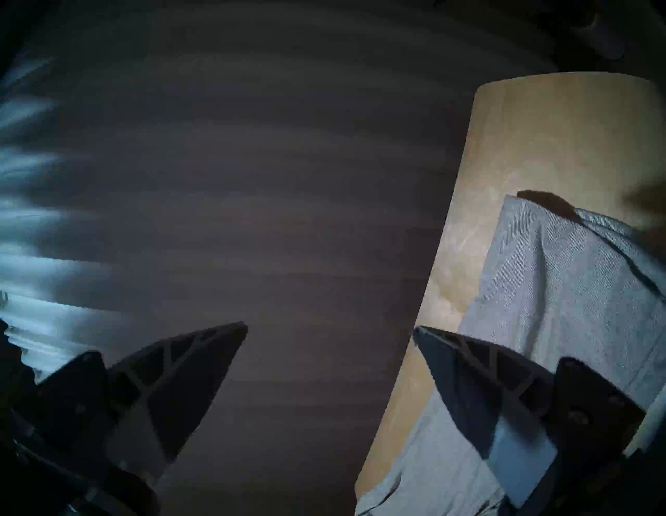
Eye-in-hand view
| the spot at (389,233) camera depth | 95.2 cm |
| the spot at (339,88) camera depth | 72.6 cm |
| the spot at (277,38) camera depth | 64.7 cm |
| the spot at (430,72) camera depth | 72.8 cm |
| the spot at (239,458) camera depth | 152.1 cm |
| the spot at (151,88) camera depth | 65.5 cm |
